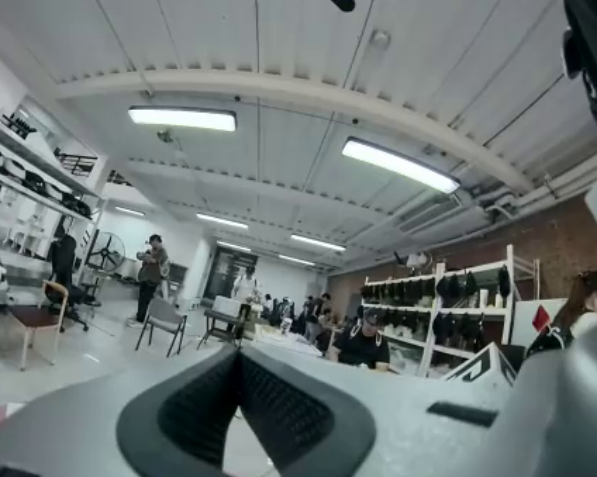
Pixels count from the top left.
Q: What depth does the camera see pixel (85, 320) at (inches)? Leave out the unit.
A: 74.6
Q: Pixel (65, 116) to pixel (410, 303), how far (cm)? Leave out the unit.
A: 564.0
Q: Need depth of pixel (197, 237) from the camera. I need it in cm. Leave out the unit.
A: 450.0
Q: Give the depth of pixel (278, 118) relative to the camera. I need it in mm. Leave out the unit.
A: 2081
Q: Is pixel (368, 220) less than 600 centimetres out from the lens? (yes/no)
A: Yes
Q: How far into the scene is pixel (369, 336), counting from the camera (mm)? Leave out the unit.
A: 2246
